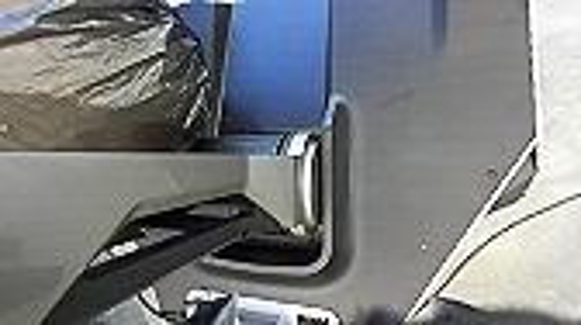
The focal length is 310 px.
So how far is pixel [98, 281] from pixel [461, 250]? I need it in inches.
13.2
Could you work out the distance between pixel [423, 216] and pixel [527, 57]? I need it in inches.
8.1
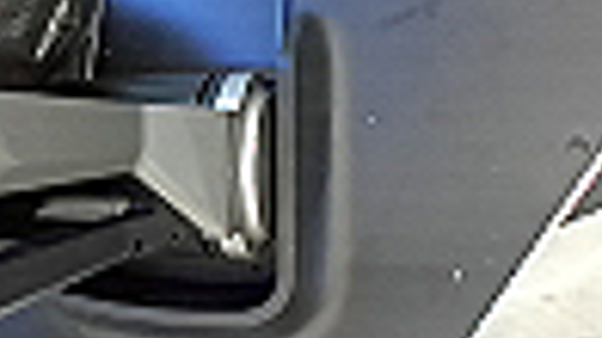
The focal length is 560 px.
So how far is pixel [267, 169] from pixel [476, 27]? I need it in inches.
6.5
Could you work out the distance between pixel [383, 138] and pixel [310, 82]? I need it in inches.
2.4
